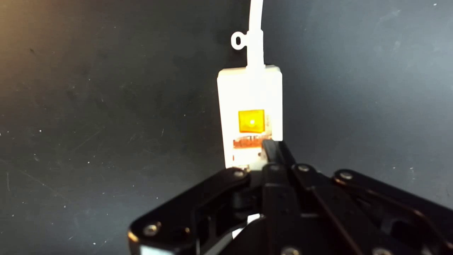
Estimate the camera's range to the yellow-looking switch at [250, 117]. Approximately 7.9 inches.
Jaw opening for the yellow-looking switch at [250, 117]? I'd put it at 0.8 inches.
